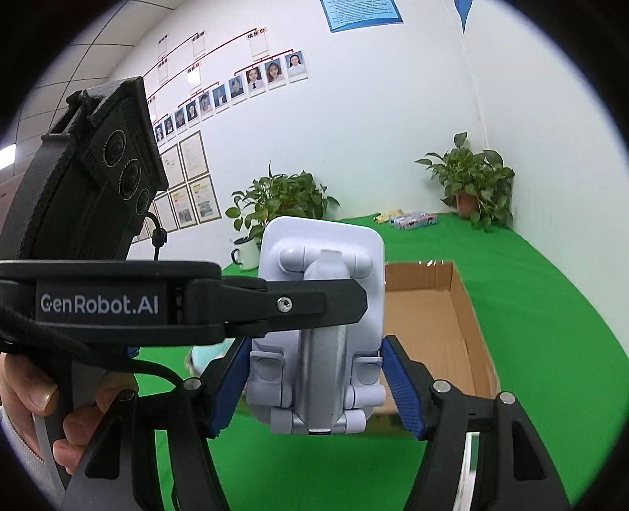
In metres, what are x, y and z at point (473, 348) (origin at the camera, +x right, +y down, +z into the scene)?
(0.231, 0.114, 0.287)

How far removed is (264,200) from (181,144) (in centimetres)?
95.5

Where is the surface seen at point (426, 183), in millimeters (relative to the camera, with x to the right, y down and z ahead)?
(559, -447, 1072)

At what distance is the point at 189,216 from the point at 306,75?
51.85 inches

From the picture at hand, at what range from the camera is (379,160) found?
1.097m

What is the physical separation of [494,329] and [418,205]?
93.0 centimetres

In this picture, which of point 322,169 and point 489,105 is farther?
point 322,169

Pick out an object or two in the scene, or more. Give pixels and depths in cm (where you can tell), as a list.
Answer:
- green cloth (550, 295)
- white wall (374, 118): 100.0 cm

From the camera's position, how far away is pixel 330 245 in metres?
0.120

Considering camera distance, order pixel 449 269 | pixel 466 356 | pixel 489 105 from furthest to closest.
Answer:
pixel 489 105
pixel 449 269
pixel 466 356

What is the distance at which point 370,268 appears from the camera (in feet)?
0.389

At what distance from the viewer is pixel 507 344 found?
0.306 m

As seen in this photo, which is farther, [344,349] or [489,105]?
[489,105]

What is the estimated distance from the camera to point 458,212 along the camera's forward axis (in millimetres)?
962

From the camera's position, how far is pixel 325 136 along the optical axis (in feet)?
3.675

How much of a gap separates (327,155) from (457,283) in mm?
1015

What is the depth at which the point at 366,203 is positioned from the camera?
1.224 m

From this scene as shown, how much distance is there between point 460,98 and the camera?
0.791 metres
